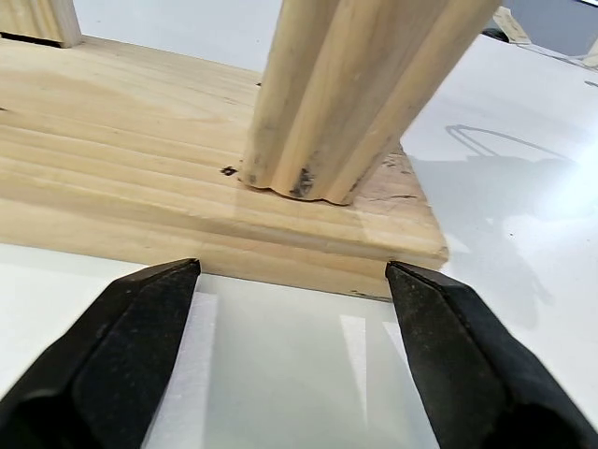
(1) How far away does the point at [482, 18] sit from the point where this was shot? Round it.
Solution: approx. 7 centimeters
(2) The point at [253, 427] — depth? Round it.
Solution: approx. 8 centimeters
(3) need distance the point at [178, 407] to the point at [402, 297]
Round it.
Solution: approx. 7 centimeters
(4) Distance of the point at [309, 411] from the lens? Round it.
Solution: approx. 9 centimeters
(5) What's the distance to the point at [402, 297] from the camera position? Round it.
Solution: approx. 8 centimeters
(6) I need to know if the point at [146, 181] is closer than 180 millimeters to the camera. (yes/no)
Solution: yes
